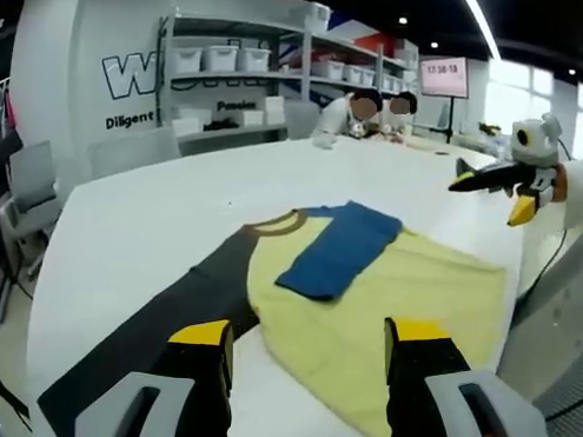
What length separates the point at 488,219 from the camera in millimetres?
494

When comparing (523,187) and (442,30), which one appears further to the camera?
(442,30)

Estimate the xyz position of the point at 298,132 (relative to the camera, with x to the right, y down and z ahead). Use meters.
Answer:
(0.057, -0.789, 2.205)

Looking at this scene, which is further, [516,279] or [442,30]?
[442,30]

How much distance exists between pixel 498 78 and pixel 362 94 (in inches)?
179.53

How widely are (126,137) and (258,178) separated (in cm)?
71.0

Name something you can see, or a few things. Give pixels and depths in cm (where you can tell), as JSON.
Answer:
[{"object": "garment", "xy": [402, 311], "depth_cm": 27.9}, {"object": "brown collar band", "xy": [282, 223]}]

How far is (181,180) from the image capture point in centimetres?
73.1

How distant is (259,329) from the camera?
0.866ft

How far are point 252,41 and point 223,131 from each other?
140.1 cm

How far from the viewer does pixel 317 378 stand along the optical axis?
8.14 inches

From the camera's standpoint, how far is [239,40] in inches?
92.66

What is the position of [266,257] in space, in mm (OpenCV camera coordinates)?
(-39, 61, 388)

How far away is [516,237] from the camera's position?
0.41m

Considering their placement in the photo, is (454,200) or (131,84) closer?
(454,200)

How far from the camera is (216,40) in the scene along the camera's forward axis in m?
2.19

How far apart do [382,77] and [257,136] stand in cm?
219.9

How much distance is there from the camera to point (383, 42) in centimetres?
380.8
